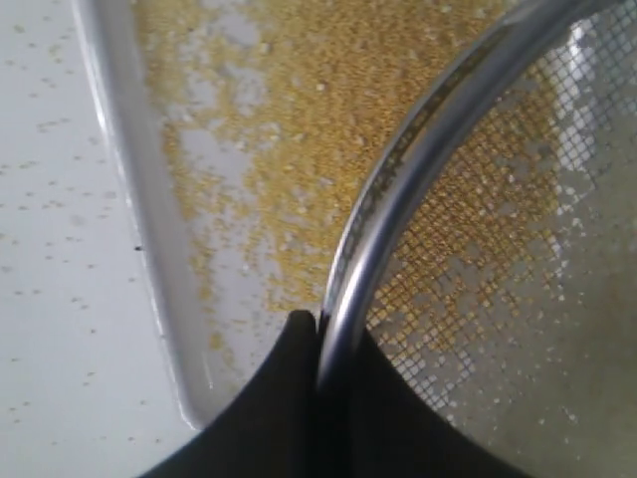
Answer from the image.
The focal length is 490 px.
the spot at [82, 315] z distance from camera: 206 millimeters.
distance the spot at [131, 107] to the spot at [82, 315]: 90 millimeters.
viewer distance to the spot at [117, 350]: 211 millimeters.
spatial distance the spot at [112, 353] to the spot at [90, 337]: 12 millimeters.
straight-line distance the spot at [117, 350] to the spot at [187, 432]: 51 millimeters.
